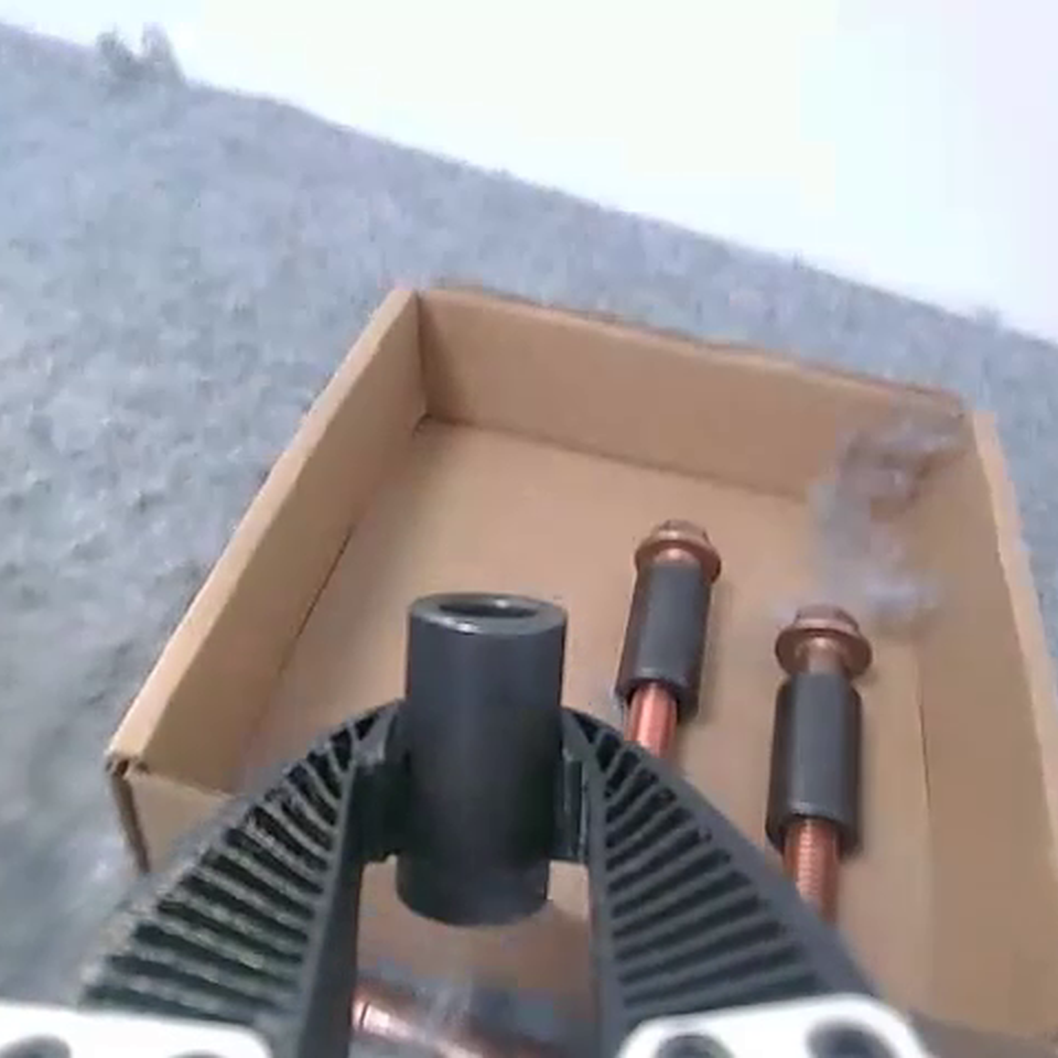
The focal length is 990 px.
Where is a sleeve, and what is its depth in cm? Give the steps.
Pixel: (479, 827)
Opposite edges: (403, 757), (561, 761)
Span in the image = √((561 − 403)² + (761 − 757)²) = 158 px
Actual span ≈ 1.9 cm
Depth = focal length × actual span ÷ span in the image = 990 × 1.9 ÷ 158 = 11.9 cm
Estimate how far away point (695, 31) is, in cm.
35.9
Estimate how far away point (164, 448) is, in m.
0.269
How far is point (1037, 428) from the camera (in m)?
0.325
